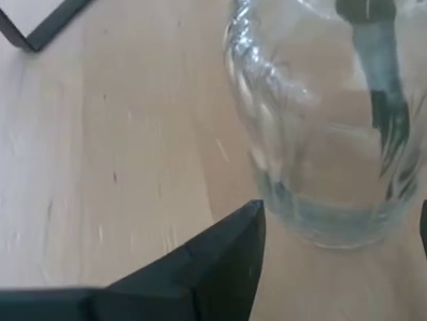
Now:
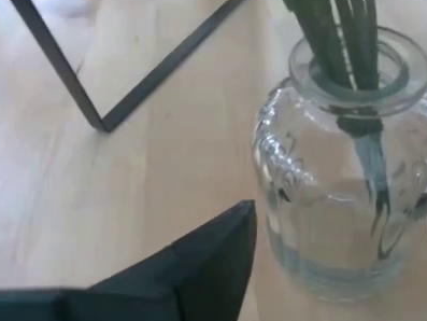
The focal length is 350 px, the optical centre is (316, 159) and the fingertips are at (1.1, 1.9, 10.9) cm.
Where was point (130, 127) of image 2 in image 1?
[61, 45]
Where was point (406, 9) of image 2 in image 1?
out of view
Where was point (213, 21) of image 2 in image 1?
out of view
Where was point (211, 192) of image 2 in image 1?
[160, 113]
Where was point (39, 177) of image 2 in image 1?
out of view
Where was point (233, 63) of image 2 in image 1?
out of view
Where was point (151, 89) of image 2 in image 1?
[84, 3]
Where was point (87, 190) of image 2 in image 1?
[15, 115]
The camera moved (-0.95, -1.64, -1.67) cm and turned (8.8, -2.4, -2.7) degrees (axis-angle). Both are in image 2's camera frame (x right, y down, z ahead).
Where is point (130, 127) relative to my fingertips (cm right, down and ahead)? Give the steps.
In image 1: (61, 45)
Lens distortion: small
Without the rotation = (61, 45) rotated by (-8.8, 2.4, 2.7) degrees = (96, 94)
Parallax in x = 96 - 130 = -34 px
Pixels from centre = 96 - 316 = -220 px
Depth = (focal length * move right - pixels from centre * move ahead) / parallax = (350 * (-0.95) - (-220) * (-1.67)) / (-34) = (-332.5 - 367.4) / (-34) = -699.9 / (-34) = 20.6 cm
Right of the camera = (x - centre x) * depth / focal length = (130 - 316) * 20.6 / 350 = -10.9 cm
Down from the camera = (y - centre y) * depth / focal length = (127 - 159) * 20.6 / 350 = -1.9 cm
Offset = (right, down, depth) - fingertips = (-10.9, -1.9, 20.6) - (1.1, 1.9, 10.9) = (-12.0, -3.8, 9.7) cm
Would closing now pinch that exact spot? no
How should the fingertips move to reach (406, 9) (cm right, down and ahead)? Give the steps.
In image 1: out of view, so can't triangulate
Estimated depth ≈ 30.1 cm
Right of the camera = (x - centre x) * depth / focal length = (406 - 316) * 30.1 / 350 = 7.7 cm
Down from the camera = (y - centre y) * depth / focal length = (9 - 159) * 30.1 / 350 = -12.9 cm
Offset = (right, down, depth) - fingertips = (7.7, -12.9, 30.1) - (1.1, 1.9, 10.9) = (6.6, -14.8, 19.2) cm
Would closing now pinch that exact spot? no
